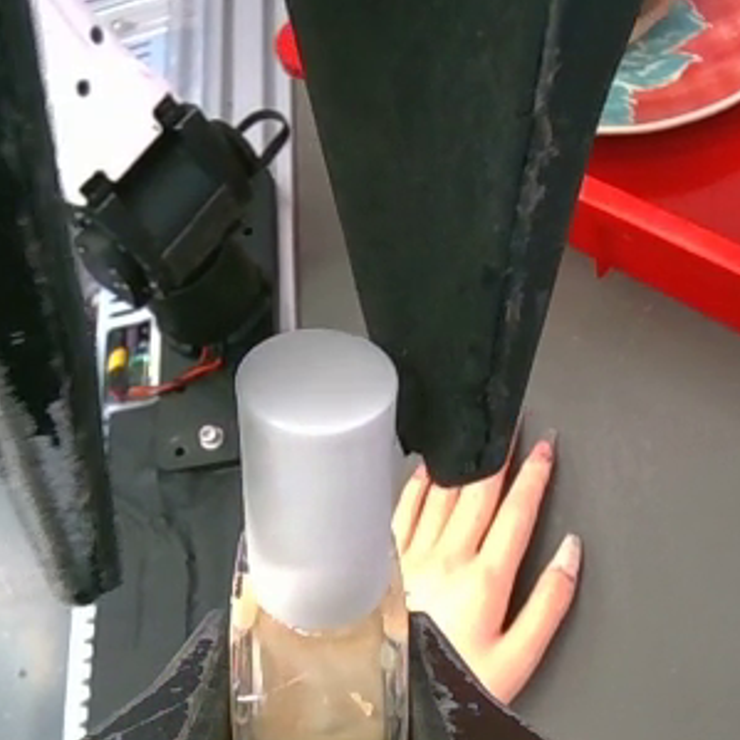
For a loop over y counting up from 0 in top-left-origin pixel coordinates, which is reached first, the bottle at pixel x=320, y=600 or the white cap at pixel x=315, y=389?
The white cap.
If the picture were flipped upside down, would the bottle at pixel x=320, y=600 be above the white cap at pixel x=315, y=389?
Yes.
